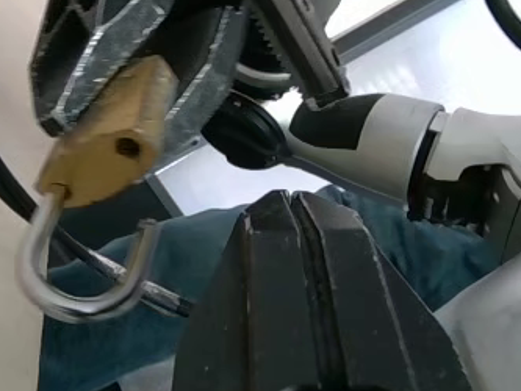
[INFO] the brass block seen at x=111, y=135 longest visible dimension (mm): 30
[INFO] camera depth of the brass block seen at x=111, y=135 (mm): 98
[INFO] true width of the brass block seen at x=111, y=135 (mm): 15
